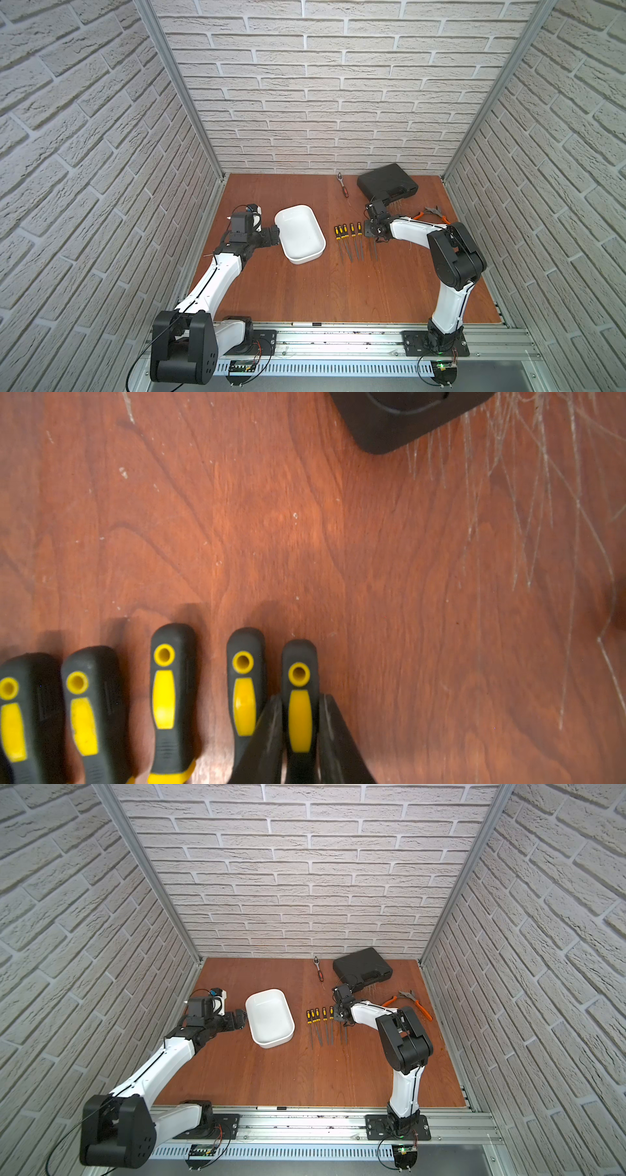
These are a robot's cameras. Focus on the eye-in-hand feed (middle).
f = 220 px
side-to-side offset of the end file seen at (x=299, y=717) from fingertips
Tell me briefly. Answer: Approximately 0.3 cm left.
